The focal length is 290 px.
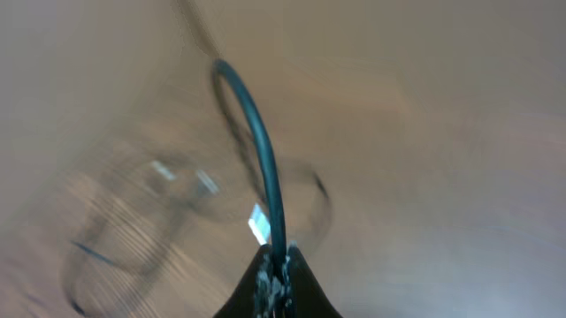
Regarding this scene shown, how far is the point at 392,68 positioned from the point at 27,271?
2.115ft

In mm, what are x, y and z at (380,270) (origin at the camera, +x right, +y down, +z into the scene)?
(104, 119, 307)

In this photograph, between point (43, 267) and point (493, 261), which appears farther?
point (43, 267)

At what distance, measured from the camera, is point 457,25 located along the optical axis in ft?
1.117

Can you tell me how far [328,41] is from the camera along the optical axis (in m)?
0.469

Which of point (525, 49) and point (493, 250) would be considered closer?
point (493, 250)

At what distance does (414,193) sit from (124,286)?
0.395 m

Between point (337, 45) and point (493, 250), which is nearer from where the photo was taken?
point (493, 250)

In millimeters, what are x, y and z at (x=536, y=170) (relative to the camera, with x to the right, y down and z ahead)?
(291, 13, 327)

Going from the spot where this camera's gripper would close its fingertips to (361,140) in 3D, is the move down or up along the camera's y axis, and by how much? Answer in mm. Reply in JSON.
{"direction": "up", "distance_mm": 62}

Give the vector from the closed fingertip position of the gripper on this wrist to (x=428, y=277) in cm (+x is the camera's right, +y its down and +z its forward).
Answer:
(14.8, 8.6, 19.4)

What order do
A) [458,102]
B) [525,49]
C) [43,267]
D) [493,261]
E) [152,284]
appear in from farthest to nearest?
1. [43,267]
2. [458,102]
3. [152,284]
4. [525,49]
5. [493,261]

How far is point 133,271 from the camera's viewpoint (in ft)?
1.281

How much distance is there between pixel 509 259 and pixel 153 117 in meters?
0.640

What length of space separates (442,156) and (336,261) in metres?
0.194

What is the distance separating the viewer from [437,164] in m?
0.367

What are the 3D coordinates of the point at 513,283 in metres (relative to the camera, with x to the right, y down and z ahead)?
(0.217, 0.116, 0.268)

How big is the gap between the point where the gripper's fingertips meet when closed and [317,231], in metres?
0.268

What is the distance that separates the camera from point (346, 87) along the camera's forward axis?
509 millimetres

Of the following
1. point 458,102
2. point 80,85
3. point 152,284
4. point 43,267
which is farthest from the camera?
point 80,85

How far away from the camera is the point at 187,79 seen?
2.261 ft

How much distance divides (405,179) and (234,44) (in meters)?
0.459

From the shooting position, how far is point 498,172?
0.338m

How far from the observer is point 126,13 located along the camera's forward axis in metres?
0.546

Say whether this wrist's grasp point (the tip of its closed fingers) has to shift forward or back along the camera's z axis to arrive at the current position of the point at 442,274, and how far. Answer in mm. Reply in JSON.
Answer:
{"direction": "forward", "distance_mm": 193}

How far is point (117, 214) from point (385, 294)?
1.372 feet

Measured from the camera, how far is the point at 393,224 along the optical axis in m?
0.334
